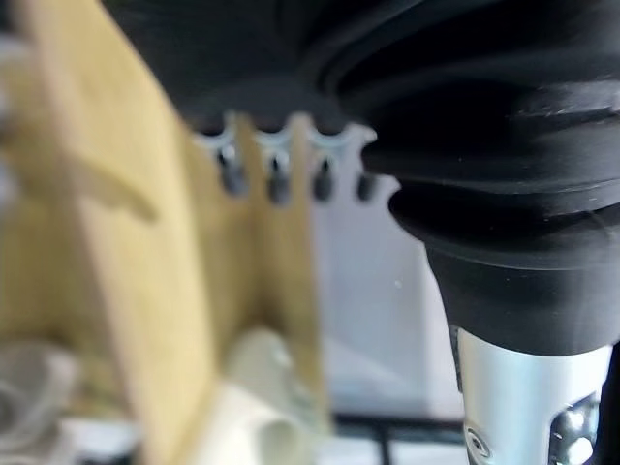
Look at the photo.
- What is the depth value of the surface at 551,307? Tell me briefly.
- About 3.1 in from the camera.
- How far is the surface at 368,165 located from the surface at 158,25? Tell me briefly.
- Looks like 2.3 in.
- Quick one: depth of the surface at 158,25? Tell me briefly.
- 2.7 in or so.
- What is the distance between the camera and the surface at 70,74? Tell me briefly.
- Roughly 7.3 in from the viewpoint.
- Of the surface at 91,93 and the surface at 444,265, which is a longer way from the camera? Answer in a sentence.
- The surface at 91,93 is more distant.
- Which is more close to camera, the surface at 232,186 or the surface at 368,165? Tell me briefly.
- Looks like the surface at 368,165.
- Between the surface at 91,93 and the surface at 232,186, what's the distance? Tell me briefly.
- 5.0 in
